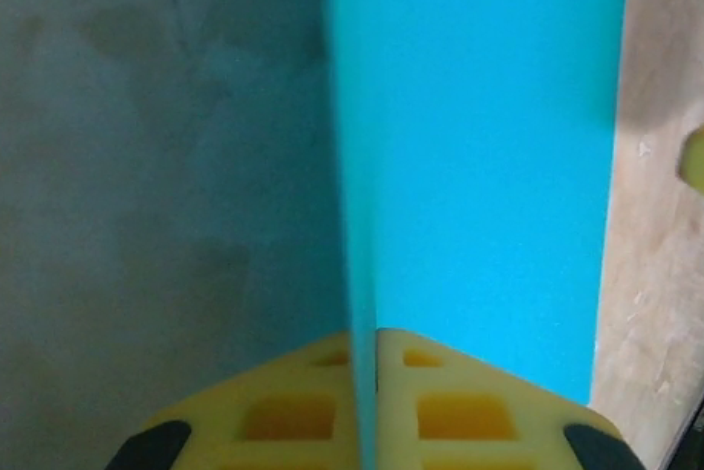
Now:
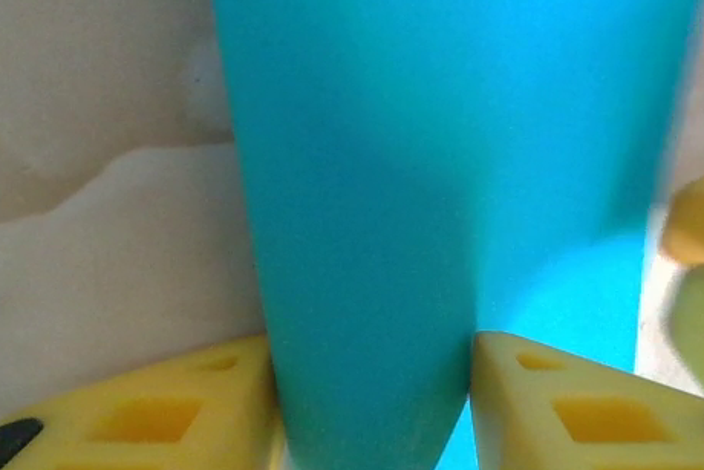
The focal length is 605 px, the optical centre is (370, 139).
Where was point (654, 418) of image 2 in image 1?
on the gripper
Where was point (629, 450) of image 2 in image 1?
on the gripper
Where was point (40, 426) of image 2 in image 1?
on the gripper
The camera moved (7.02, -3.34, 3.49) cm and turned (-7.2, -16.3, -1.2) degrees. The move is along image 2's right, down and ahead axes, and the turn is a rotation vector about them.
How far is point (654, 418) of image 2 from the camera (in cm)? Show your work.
Same point in image 1: it moves with the camera, so can't triangulate
Estimated depth ≈ 6.7 cm
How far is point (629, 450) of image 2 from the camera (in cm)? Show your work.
Same point in image 1: it moves with the camera, so can't triangulate
Estimated depth ≈ 6.0 cm
